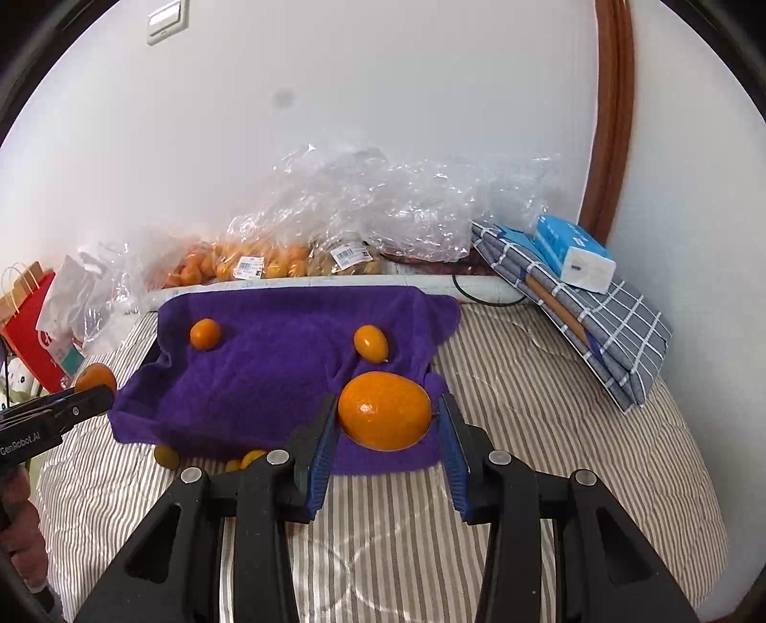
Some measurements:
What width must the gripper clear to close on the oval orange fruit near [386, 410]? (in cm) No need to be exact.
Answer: 4cm
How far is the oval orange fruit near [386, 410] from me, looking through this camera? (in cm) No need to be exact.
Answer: 10cm
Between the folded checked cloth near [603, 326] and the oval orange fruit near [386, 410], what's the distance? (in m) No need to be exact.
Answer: 0.28m
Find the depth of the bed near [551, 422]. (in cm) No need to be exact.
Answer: 25cm
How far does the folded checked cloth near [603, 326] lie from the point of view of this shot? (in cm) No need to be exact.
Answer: 26cm
